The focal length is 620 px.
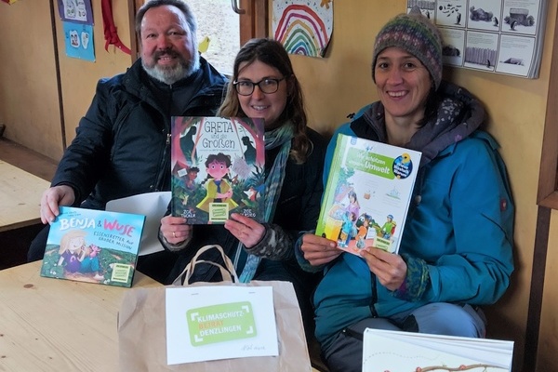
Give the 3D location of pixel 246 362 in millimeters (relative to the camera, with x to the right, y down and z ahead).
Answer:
(-58, 318, 1119)

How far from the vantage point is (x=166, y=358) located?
110 centimetres

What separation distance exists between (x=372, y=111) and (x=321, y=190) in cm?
29

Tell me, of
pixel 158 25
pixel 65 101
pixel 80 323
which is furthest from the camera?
pixel 65 101

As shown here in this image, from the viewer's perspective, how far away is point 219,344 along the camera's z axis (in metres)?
1.12

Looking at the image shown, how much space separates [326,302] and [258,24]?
107 centimetres

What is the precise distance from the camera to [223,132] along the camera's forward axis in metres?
1.56

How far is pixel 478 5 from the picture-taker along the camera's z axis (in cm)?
155

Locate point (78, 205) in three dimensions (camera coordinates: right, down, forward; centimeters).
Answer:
(-68, 7, 212)

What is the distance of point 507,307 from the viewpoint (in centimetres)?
167

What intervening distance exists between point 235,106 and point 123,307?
850 millimetres

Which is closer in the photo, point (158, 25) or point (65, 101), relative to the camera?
point (158, 25)

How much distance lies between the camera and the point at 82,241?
1557 mm

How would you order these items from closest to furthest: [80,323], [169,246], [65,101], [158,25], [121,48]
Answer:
[80,323], [169,246], [158,25], [121,48], [65,101]

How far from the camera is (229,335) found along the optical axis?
3.71 feet

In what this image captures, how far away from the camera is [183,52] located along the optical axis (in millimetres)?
2219

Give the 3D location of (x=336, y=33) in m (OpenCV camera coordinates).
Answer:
(0.18, -0.48, 1.97)

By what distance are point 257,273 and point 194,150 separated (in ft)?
1.53

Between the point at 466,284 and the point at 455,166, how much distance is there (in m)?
0.29

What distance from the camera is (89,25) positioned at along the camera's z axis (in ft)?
10.8

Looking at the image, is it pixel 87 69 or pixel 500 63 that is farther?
pixel 87 69

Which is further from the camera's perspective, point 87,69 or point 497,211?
point 87,69

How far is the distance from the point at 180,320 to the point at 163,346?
0.18 feet
